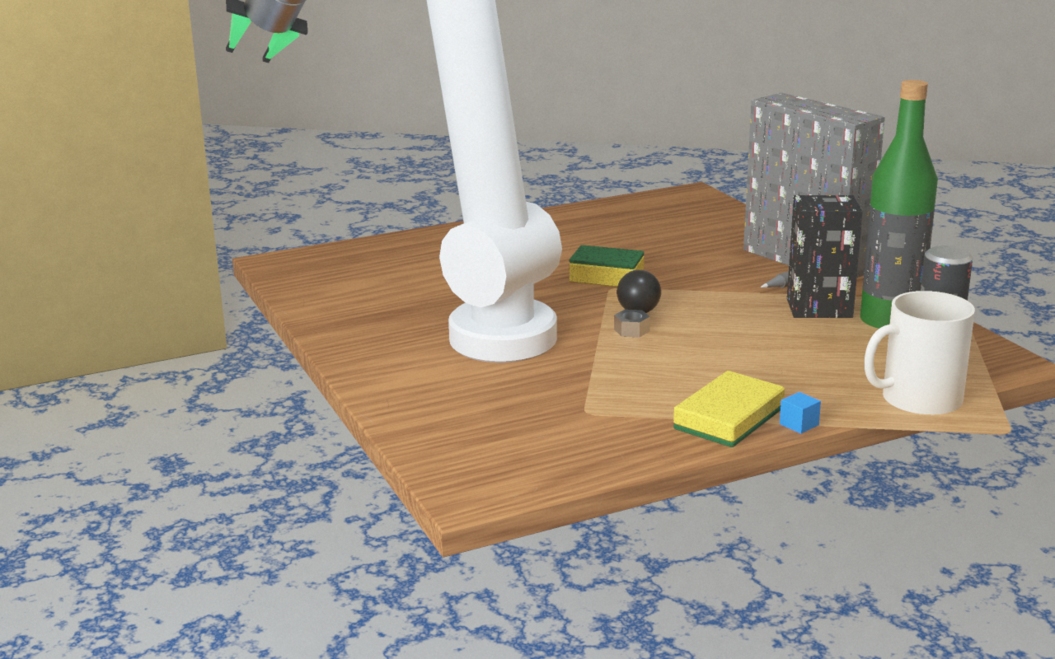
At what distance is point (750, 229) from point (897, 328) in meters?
0.494

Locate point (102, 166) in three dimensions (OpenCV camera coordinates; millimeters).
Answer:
(-1002, -384, 3256)

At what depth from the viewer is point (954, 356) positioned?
1.476 metres

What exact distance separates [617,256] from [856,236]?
0.326 metres

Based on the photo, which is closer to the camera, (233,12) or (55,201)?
(233,12)

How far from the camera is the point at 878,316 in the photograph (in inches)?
67.24

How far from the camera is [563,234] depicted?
80.50 inches

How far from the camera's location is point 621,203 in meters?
2.170

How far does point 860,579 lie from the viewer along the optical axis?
2.571 m

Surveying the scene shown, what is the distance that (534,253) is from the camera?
5.312 ft

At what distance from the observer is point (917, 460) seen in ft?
9.780

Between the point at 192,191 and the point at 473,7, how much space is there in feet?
6.538

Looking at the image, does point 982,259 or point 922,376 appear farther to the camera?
point 982,259

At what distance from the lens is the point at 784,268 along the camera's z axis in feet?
6.257

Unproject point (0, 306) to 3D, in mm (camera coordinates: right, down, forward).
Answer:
(-1249, -56, 3273)

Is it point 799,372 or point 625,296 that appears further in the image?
point 625,296

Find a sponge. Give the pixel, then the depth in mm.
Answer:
(729, 408), 1461 mm

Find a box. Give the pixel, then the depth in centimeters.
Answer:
(805, 165), 184.2 centimeters

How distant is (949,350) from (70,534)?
191.0cm
